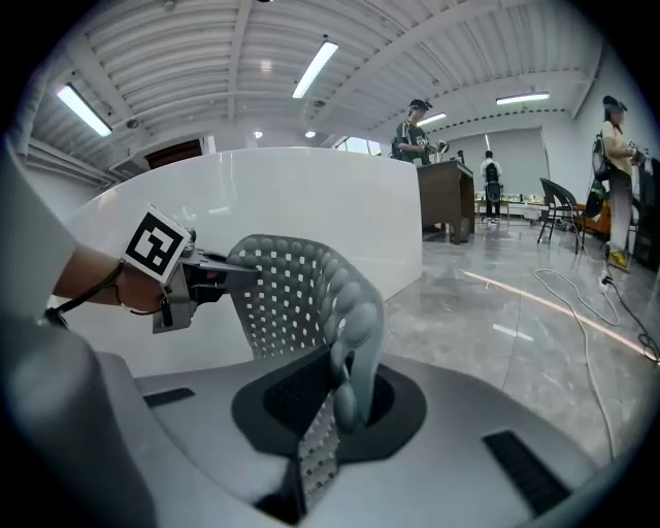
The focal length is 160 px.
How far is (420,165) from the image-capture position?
51.38 inches

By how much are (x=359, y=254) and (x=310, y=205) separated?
22.3cm

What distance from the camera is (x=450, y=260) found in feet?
3.01

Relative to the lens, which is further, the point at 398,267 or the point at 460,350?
the point at 398,267

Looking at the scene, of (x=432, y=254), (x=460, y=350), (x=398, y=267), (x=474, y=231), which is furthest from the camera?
(x=474, y=231)

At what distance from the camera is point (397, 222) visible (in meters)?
0.60

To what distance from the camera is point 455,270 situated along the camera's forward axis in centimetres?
76.3

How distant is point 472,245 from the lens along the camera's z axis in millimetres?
1126

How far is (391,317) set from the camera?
0.53 meters

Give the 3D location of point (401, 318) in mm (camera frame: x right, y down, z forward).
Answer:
(239, 183, 512)

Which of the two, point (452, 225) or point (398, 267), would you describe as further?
point (452, 225)

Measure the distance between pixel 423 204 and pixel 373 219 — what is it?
3.963 ft

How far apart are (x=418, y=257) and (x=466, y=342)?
48.1cm

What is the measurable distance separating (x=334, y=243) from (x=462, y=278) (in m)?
0.70

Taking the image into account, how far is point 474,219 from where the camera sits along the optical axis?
1.50m

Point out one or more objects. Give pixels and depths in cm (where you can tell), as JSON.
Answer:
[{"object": "bathtub", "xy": [308, 190], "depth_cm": 38.0}, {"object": "mat", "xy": [293, 293]}]

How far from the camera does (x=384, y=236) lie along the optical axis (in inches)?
22.23

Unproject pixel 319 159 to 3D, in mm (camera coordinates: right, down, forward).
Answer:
(-40, -292, 376)
